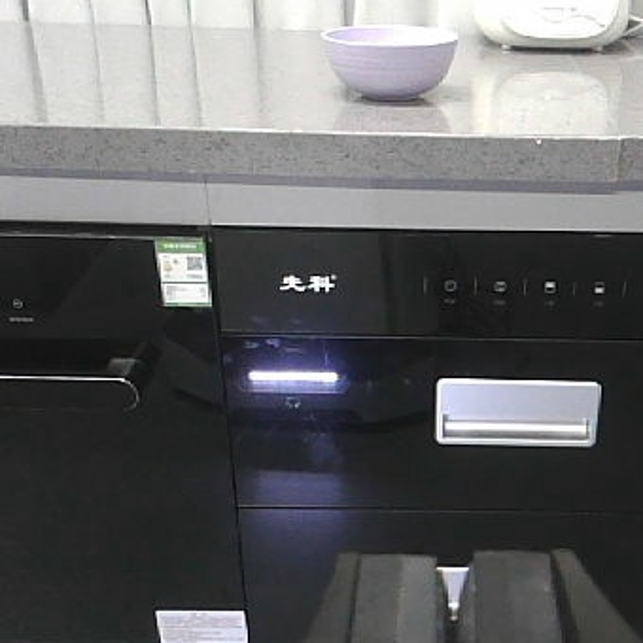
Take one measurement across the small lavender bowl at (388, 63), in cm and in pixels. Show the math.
True span ~ 11.6 cm
Edge pixels: (330, 63), (451, 63)
Span in the image = 451 - 330 = 121 px
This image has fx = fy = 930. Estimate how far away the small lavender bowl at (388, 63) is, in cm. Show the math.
Distance = focal length * true span / span in the image = 930 * 11.6 / 121 = 89.2 cm
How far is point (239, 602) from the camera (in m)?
1.040
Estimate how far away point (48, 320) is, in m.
0.881
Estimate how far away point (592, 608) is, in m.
0.098
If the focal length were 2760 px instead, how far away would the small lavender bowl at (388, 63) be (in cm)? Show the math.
Distance = focal length * true span / span in the image = 2760 * 11.6 / 121 = 264.6 cm
